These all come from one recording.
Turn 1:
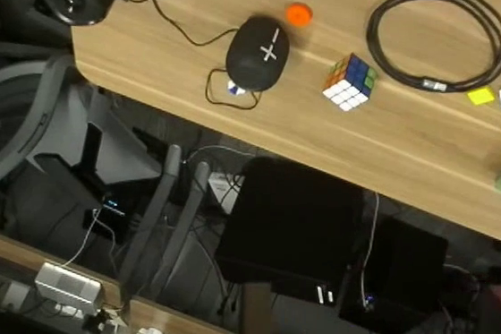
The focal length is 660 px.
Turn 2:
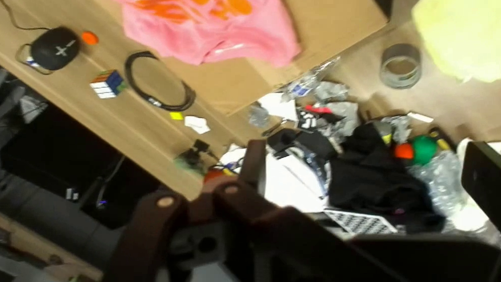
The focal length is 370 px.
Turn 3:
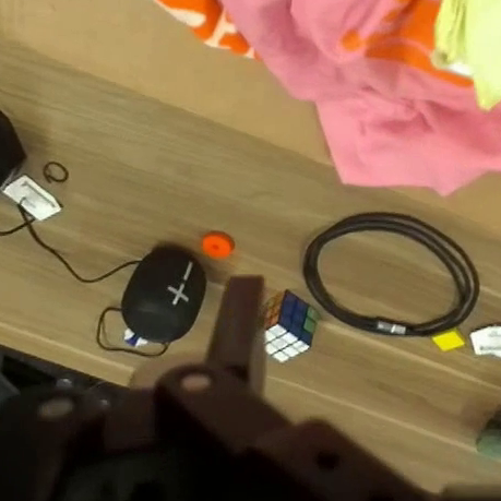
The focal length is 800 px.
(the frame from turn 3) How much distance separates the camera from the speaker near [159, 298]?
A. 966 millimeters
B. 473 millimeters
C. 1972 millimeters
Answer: A
